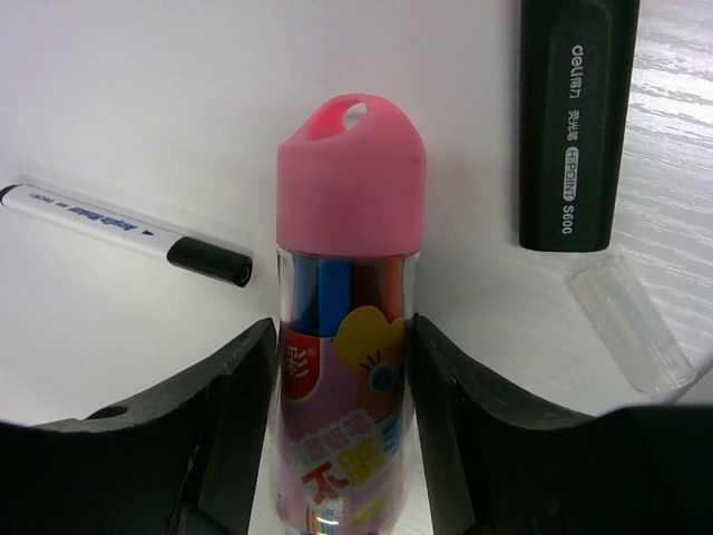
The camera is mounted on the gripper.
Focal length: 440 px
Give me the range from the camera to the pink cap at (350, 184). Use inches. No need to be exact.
5 in
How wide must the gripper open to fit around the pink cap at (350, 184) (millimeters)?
42 mm
